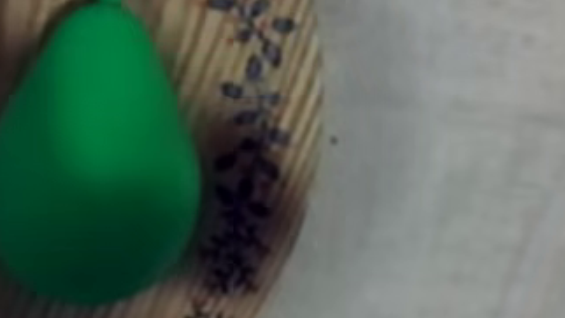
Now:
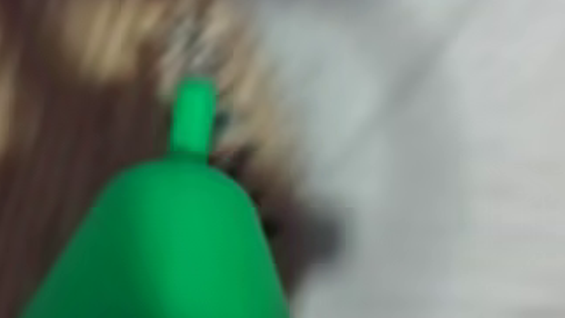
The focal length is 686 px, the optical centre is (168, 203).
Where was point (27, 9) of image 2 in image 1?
out of view
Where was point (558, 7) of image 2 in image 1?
out of view
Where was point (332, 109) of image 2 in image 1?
out of view
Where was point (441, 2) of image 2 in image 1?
out of view
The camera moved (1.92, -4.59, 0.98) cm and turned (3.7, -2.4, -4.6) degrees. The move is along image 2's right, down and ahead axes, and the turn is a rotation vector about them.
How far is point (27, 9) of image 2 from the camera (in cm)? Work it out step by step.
In image 1: out of view, so can't triangulate
Depth ≈ 18.5 cm
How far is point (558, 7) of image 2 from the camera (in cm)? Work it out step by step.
In image 1: out of view, so can't triangulate
Depth ≈ 19.9 cm
